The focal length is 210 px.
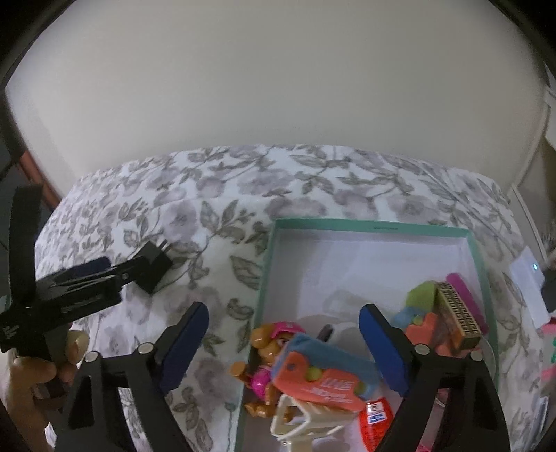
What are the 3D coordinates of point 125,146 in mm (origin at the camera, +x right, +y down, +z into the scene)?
(-413, -261, 409)

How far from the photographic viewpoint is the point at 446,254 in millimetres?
189

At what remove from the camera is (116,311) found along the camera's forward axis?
20.1 cm

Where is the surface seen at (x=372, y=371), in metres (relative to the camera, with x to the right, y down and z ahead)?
(0.059, 0.083, 0.114)

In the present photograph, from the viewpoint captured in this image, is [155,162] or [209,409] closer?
[209,409]

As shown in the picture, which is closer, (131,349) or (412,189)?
(131,349)

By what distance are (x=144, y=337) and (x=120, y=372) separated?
0.556 feet

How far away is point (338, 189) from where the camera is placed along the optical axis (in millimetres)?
265

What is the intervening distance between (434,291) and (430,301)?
0.012 metres

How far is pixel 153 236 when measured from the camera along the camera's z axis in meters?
0.262

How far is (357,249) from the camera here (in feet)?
0.688

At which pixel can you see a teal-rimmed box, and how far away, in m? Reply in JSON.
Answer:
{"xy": [368, 224], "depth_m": 0.198}

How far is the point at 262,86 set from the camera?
277mm

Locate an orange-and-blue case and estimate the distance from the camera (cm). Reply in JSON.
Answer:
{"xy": [323, 375], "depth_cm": 10.8}

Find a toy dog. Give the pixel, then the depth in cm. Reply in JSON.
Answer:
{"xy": [267, 351], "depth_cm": 13.3}

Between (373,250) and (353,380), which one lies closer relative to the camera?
(353,380)

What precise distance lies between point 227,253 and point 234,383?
0.445 feet

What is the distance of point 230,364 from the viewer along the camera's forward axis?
0.538ft

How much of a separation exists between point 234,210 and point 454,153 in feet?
1.285

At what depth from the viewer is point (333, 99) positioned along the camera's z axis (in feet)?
0.890
